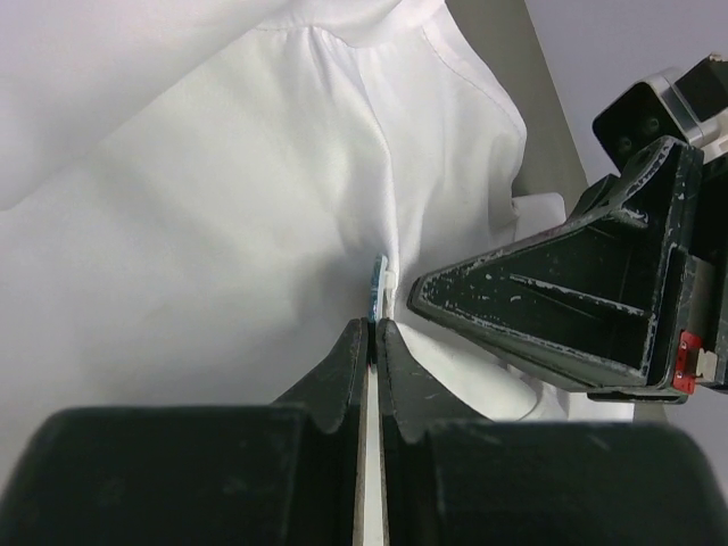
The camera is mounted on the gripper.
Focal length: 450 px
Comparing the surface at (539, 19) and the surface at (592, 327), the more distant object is the surface at (539, 19).
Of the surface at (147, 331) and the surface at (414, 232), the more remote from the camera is the surface at (414, 232).
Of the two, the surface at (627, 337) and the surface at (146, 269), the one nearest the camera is the surface at (146, 269).
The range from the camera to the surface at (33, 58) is 0.097 m.
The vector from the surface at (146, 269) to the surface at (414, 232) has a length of 0.104 m.
